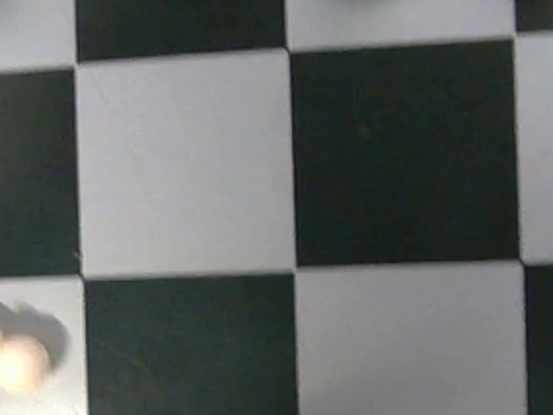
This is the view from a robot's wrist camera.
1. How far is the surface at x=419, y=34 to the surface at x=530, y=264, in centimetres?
Straight line: 3.6cm.
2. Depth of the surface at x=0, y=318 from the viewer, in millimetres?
The surface at x=0, y=318 sits about 112mm away.
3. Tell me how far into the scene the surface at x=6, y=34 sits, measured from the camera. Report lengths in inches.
I'd estimate 4.6in.
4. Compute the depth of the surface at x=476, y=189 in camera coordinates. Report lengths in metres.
I'd estimate 0.109m.
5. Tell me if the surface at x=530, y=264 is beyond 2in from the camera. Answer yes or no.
Yes.
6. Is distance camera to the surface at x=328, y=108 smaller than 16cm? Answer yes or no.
Yes.
